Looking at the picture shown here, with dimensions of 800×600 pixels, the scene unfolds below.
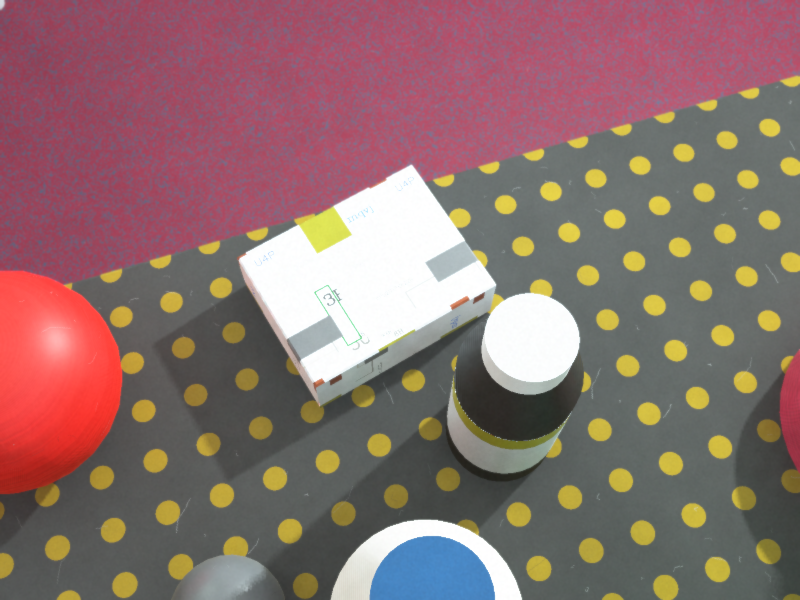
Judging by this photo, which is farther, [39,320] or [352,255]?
[352,255]

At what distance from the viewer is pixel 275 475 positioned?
407mm

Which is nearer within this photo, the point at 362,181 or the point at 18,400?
the point at 18,400

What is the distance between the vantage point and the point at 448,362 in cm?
42.6

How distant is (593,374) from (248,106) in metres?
0.956

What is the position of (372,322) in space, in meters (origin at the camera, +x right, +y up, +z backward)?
(-0.011, -0.009, -0.402)

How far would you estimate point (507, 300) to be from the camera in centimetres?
32.1

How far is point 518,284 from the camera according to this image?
1.445 feet

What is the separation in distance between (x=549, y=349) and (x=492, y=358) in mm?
18

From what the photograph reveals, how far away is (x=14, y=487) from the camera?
0.364 meters

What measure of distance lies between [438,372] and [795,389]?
0.145 m

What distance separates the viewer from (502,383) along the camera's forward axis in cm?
32.1

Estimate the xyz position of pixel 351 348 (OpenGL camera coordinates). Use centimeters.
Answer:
(-1.9, -1.9, -39.8)

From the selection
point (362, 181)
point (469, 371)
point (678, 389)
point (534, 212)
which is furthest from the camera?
point (362, 181)

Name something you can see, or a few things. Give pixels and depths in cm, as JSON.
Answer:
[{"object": "box", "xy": [367, 284], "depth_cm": 40.8}]

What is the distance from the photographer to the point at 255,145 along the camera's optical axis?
1271mm

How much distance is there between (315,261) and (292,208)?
0.836 meters

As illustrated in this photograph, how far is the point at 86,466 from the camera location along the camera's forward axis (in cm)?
40.8
